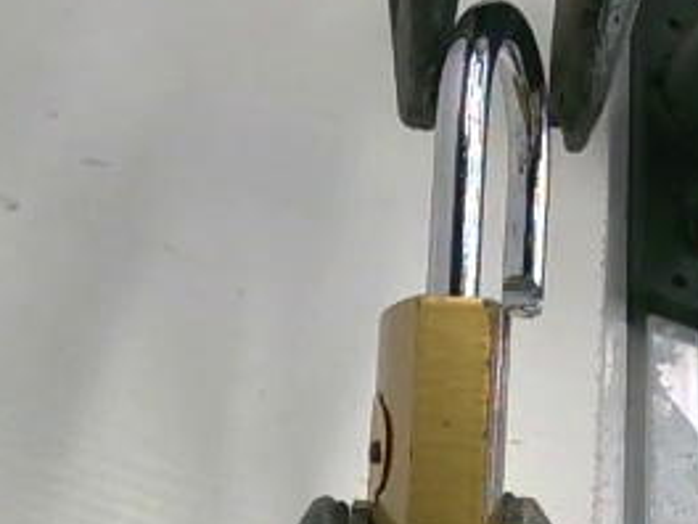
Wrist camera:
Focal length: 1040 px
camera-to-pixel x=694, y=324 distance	359 millimeters.
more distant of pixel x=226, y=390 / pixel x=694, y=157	Pixel x=694, y=157.
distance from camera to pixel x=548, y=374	324 millimeters.
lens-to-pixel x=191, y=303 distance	299 millimeters.
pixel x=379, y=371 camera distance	124 millimeters.
